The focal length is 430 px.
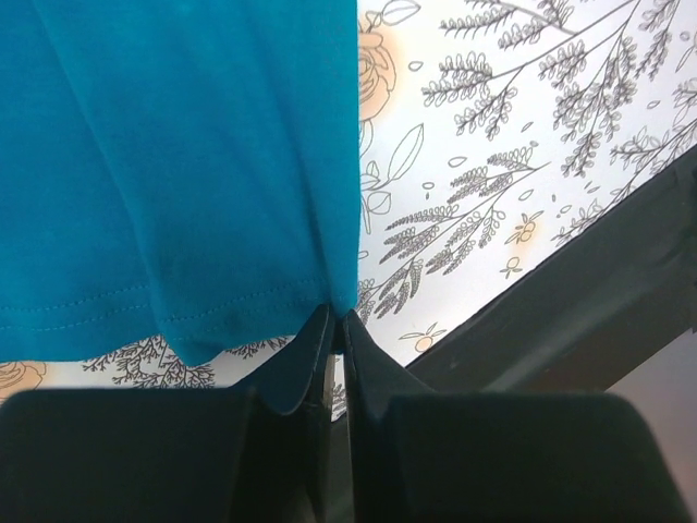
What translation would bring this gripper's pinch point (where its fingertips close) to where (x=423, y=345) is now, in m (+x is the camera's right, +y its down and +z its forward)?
(0.038, 0.018, 0.040)

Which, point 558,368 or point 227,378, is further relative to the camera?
point 558,368

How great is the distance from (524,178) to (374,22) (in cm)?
8.2

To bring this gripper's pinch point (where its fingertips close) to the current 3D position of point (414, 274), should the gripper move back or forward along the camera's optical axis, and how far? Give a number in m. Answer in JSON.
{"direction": "forward", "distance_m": 0.020}

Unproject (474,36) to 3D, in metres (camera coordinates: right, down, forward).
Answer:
(0.042, -0.072, 0.132)

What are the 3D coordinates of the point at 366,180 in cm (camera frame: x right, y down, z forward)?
(0.9, -2.9, 14.4)

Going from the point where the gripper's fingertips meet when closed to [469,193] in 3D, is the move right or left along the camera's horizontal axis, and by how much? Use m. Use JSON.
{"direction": "right", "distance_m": 0.050}

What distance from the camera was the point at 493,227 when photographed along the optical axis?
170 millimetres

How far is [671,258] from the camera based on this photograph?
215 millimetres

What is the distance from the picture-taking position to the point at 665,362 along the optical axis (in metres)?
0.261

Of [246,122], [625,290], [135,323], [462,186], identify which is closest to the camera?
[246,122]

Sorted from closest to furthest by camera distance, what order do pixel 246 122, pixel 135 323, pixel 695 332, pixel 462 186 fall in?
pixel 246 122, pixel 135 323, pixel 462 186, pixel 695 332

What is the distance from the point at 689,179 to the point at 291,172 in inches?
7.34

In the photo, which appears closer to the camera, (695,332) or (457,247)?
(457,247)

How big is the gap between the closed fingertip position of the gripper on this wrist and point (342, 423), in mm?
73

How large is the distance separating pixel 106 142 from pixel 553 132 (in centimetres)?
14.9

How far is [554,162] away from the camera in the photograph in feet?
0.539

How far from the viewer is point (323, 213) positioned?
129 millimetres

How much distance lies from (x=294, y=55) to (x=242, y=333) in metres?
0.090

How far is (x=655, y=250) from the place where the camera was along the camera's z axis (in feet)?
0.682

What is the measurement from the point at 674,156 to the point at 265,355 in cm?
19.3

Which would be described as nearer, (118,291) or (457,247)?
(118,291)

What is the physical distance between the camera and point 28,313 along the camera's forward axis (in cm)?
12.5

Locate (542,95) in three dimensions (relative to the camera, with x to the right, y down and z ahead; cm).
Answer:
(7.2, -6.0, 14.9)

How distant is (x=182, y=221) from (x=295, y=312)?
0.048 m

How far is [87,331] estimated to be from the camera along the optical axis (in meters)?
0.132

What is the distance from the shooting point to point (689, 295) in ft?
0.772
